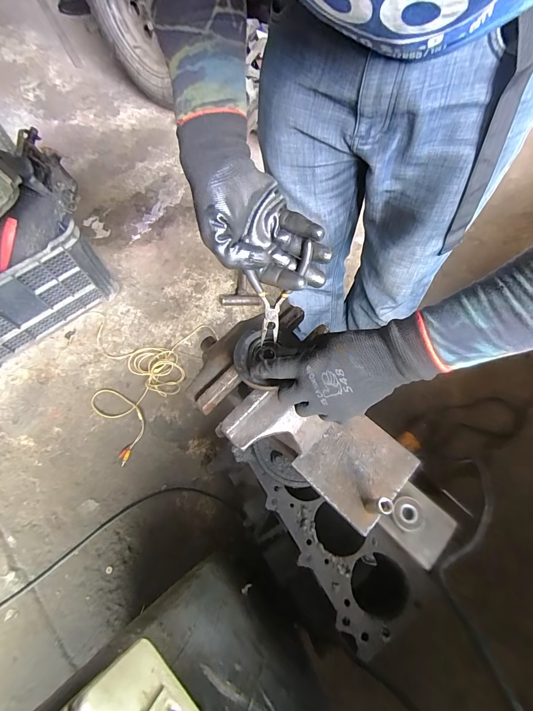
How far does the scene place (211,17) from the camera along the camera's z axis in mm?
284

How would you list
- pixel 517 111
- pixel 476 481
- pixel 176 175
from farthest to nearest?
pixel 176 175 → pixel 476 481 → pixel 517 111

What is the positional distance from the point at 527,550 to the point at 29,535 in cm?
137.9

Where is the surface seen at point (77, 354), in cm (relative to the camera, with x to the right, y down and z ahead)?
(-62.8, -0.3, 107.8)

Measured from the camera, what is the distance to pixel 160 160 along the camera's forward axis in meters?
1.46

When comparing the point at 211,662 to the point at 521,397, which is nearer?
the point at 211,662

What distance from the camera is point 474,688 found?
715mm

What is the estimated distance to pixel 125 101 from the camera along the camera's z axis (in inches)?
62.80

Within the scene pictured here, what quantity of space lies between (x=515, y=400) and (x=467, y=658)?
679 mm

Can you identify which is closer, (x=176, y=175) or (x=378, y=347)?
(x=378, y=347)

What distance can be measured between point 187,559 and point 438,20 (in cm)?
100.3

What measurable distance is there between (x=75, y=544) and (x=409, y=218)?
105.8 centimetres

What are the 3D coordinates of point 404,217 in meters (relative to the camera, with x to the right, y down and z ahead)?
(0.208, -0.208, 0.488)

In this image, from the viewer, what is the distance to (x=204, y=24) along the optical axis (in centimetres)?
28.5

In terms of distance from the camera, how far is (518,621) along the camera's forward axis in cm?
84.5

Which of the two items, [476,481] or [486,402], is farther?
[486,402]

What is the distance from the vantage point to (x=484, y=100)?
346 millimetres

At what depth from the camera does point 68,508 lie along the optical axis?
878 mm

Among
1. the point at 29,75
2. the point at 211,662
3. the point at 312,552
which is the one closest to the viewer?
the point at 211,662

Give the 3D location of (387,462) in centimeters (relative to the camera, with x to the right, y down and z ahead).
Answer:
(16.6, 14.7, 44.4)

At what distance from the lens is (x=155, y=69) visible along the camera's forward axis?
1482mm

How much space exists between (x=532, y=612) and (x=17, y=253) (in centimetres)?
171.9

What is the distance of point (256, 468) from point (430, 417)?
604 millimetres
